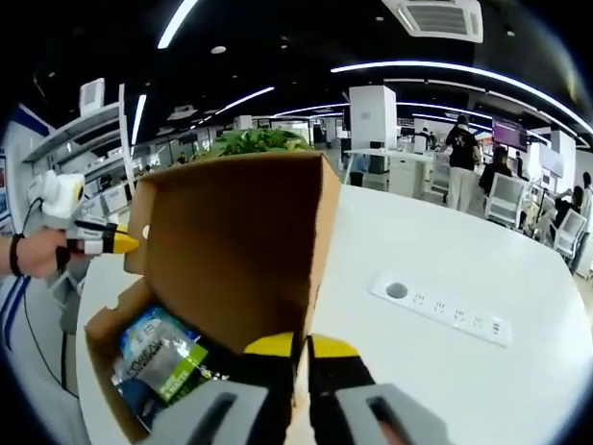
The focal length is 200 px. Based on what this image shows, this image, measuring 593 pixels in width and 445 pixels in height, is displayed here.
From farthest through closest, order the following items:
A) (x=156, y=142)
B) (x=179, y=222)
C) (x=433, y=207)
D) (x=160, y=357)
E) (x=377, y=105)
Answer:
(x=156, y=142) → (x=377, y=105) → (x=433, y=207) → (x=179, y=222) → (x=160, y=357)

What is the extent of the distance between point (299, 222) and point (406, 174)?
2.981m

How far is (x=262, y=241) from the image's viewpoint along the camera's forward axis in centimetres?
16.9

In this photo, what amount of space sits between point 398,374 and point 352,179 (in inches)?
157.47

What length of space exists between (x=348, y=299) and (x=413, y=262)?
185 millimetres

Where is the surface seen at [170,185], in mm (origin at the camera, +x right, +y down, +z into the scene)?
(-170, -54, 233)

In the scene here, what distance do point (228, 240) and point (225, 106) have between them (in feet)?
21.217

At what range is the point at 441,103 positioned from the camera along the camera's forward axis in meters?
4.142

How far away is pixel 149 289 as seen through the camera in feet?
0.763

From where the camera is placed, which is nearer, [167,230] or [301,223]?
[301,223]

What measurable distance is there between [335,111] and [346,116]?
50.6cm

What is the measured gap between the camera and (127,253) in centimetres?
22.8

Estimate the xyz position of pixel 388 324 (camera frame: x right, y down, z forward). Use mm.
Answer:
(139, 150, 253)

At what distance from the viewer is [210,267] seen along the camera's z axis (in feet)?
0.634

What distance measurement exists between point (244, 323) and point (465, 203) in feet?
9.157

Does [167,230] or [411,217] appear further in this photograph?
[411,217]

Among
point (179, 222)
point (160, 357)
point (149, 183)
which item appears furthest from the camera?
point (149, 183)

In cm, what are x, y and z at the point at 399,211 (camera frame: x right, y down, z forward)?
(35.6, -4.2, 64.0)

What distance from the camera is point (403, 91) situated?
4418 mm

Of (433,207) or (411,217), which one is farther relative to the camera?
(433,207)

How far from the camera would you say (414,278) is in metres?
0.337

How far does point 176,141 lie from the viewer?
5123 mm

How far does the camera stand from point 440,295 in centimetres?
28.2
